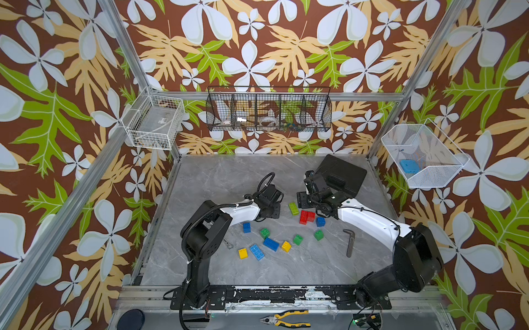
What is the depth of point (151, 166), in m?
0.998
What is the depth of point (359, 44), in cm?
79.3
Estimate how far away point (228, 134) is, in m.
1.156
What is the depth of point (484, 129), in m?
0.608
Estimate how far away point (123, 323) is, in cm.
69.5
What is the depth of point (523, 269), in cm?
51.4
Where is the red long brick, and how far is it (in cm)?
(305, 217), 94.9 cm
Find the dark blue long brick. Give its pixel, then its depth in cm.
(274, 245), 87.7 cm
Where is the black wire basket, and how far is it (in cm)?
(283, 109), 97.8 cm
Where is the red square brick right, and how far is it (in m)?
(310, 216), 0.939 m
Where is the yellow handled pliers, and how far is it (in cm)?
(275, 318), 70.6 cm
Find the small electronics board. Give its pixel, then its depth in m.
(371, 320), 0.733 m
